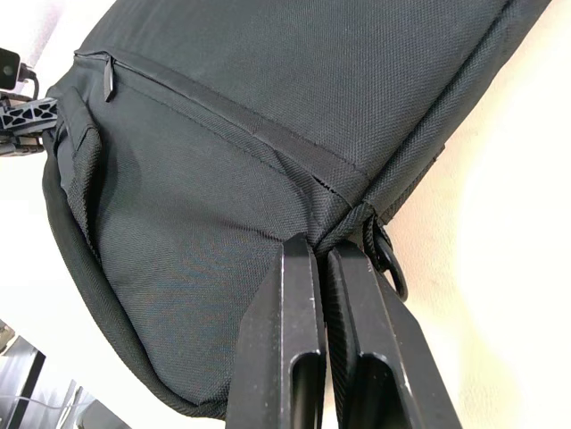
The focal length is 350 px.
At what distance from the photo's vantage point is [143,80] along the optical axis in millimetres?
195

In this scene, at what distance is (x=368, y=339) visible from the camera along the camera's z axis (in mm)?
61

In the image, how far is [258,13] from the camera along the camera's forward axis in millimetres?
152

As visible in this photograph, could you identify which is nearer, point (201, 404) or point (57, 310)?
point (201, 404)

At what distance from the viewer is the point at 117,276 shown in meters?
0.155

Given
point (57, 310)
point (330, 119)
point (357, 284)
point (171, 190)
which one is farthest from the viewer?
point (57, 310)

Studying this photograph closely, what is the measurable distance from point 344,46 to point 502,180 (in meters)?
0.083

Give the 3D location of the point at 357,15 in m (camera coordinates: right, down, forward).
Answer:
(0.024, -0.067, 0.120)

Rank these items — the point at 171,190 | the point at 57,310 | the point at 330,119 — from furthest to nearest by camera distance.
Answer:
the point at 57,310, the point at 171,190, the point at 330,119

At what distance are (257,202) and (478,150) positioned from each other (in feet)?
0.321

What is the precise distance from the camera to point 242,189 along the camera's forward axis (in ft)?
0.402

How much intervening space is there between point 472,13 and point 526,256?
0.087m

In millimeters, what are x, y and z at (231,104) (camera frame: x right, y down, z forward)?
(-22, -42, 139)

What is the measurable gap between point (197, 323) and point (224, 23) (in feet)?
0.438

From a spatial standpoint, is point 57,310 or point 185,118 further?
point 57,310

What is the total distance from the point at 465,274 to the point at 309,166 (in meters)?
0.083

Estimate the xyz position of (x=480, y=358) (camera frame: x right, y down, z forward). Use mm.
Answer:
(71, 55, 128)

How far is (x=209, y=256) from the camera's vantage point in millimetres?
124

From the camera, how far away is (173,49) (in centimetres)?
18.6

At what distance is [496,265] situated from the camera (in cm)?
13.4

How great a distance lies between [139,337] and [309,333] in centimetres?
10.1

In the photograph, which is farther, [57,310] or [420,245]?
[57,310]

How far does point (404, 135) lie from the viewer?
0.100 metres
